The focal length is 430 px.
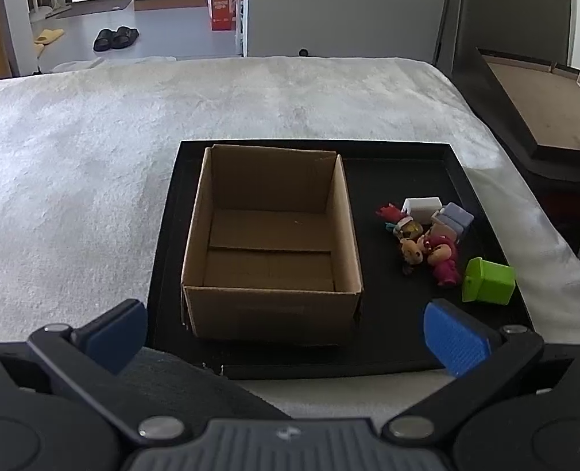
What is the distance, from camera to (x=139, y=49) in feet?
6.265

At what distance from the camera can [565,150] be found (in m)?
0.621

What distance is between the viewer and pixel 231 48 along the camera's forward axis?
1.919 meters

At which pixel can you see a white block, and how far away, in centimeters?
(422, 207), 48.1 centimeters

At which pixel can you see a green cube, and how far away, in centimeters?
[488,280], 39.8 centimeters

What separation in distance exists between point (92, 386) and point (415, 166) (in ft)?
1.873

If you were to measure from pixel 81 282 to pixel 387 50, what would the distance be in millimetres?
1671

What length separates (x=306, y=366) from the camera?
13.98 inches

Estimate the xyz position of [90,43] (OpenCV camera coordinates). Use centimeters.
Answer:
(-109.6, -103.3, 198.3)

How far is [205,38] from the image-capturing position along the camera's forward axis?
202.6 centimetres

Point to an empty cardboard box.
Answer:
(271, 243)

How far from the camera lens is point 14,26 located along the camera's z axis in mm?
1380

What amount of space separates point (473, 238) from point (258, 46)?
1441 millimetres

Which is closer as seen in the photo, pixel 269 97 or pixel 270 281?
pixel 270 281

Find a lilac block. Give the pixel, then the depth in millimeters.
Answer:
(454,215), 466 millimeters

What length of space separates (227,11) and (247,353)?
81.71 inches

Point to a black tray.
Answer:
[412,352]

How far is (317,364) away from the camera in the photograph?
37.3cm

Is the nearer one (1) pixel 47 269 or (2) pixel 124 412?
(2) pixel 124 412

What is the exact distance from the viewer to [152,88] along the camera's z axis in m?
0.745

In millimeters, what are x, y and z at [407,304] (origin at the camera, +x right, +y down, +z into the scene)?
(120, 72, 424)

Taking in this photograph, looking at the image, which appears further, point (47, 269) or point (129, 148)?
point (129, 148)
